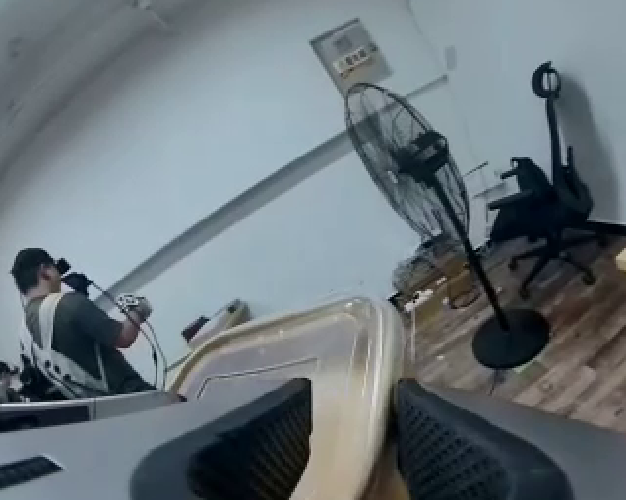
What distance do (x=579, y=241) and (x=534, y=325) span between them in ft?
2.729

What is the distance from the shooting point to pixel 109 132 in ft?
8.503

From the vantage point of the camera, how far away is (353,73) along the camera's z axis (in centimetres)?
244.8

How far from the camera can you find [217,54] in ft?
8.094

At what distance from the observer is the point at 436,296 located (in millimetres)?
2270

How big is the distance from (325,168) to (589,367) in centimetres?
232.8

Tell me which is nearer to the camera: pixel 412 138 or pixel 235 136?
pixel 412 138

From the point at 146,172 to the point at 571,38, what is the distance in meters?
3.390

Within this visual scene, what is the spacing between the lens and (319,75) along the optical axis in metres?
2.463

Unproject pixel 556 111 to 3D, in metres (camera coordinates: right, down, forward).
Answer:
(1.606, -0.932, 1.531)

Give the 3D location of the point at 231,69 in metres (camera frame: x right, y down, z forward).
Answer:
(-0.771, -1.625, 2.482)

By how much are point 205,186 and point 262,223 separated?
617 mm

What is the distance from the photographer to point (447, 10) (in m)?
1.935

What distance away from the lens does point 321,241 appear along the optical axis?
2.679m

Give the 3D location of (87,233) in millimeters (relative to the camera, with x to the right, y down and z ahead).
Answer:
(-2273, -153, 2721)

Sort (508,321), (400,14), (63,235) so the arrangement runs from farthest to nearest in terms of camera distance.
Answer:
1. (63,235)
2. (400,14)
3. (508,321)

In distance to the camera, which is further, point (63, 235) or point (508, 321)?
point (63, 235)

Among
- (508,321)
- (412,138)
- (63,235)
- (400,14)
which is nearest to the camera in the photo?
(412,138)

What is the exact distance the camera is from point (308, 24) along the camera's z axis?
240.8 centimetres

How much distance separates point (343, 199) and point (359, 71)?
118.1 cm

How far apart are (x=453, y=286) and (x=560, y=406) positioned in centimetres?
140.8

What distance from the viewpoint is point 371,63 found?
2430mm

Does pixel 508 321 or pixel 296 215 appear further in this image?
pixel 296 215
